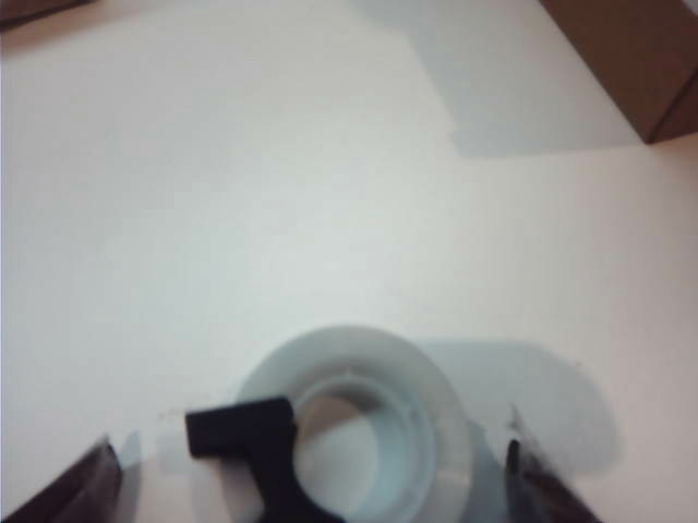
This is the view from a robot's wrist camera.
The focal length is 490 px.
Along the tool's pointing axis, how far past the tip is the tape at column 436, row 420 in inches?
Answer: 0.4 in.
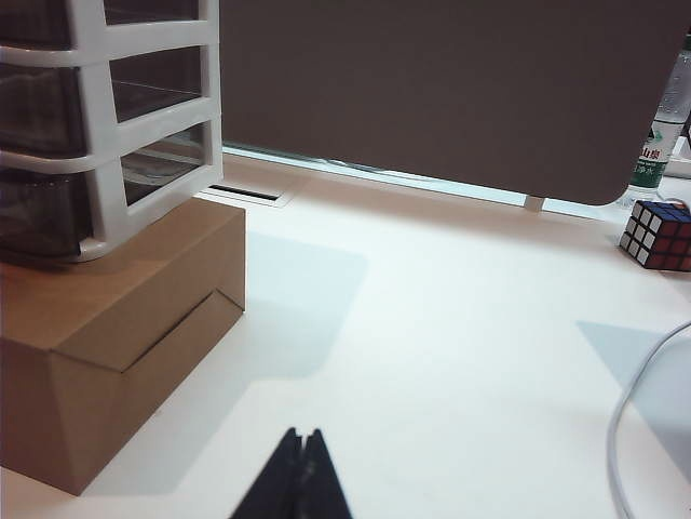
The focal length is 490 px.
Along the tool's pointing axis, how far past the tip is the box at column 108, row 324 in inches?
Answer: 4.7 in.
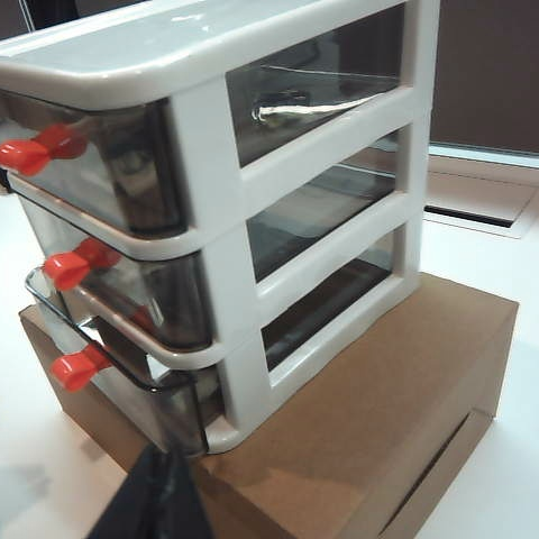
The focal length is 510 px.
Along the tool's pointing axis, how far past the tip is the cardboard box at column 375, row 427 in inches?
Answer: 3.4 in.
